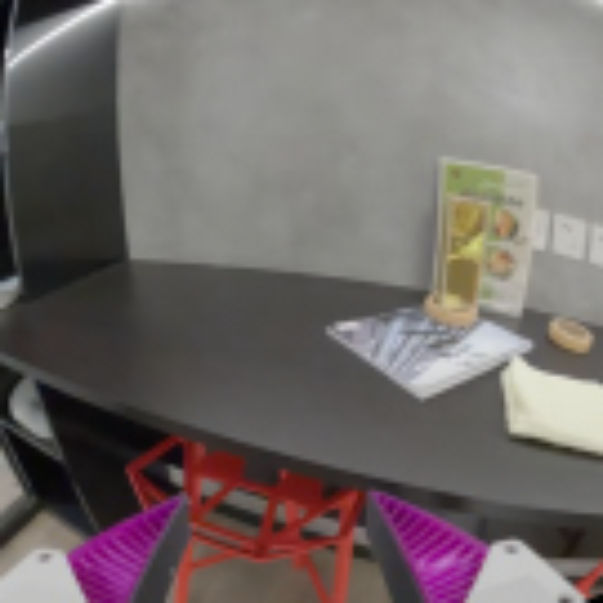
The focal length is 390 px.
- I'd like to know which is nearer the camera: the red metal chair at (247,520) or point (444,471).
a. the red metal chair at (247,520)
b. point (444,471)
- b.
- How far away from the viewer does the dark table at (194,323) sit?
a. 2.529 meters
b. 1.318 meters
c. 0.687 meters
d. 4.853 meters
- c.
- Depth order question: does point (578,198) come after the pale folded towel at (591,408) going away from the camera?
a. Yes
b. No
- a.
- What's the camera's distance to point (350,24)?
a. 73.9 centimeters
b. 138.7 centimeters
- a.
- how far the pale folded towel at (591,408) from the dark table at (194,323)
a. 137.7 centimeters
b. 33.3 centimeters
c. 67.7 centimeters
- c.
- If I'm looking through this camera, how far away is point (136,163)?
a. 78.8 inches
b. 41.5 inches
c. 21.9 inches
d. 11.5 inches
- b.
